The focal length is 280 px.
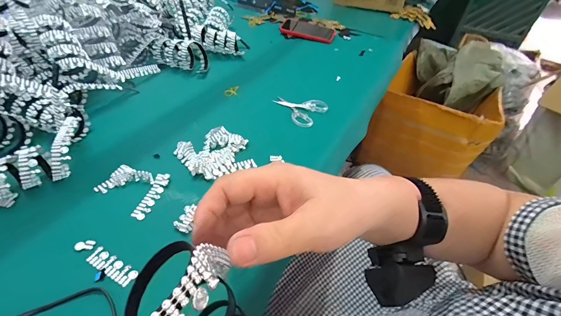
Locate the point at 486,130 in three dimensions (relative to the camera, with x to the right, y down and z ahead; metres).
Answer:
(0.848, -0.115, 1.152)

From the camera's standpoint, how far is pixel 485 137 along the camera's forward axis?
3.893ft

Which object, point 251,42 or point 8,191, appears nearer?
point 8,191

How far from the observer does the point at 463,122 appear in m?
1.11

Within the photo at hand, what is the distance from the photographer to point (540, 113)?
1145mm

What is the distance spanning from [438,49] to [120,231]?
164.2 cm

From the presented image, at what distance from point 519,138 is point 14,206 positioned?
173.5cm

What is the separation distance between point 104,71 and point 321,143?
47.5 cm

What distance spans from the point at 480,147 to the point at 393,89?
57.0cm

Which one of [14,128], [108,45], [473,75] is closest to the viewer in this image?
[14,128]

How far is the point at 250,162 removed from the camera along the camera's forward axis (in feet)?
1.52

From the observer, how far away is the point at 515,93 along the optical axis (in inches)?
52.98

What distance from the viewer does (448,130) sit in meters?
1.18

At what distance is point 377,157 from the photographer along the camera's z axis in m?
1.39

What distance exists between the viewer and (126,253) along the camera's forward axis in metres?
0.34

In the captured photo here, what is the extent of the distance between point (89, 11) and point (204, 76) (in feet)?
0.80

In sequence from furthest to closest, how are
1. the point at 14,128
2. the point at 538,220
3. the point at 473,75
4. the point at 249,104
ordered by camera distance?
the point at 473,75 > the point at 249,104 > the point at 14,128 > the point at 538,220

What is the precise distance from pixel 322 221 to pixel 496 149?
5.634 ft

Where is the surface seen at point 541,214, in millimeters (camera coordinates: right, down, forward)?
(216, 47, 231)

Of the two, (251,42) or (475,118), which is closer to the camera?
(251,42)

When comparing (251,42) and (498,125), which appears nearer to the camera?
(251,42)

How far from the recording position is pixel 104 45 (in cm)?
56.4

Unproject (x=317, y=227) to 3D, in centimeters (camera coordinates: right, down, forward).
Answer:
(2.2, 4.0, 16.3)
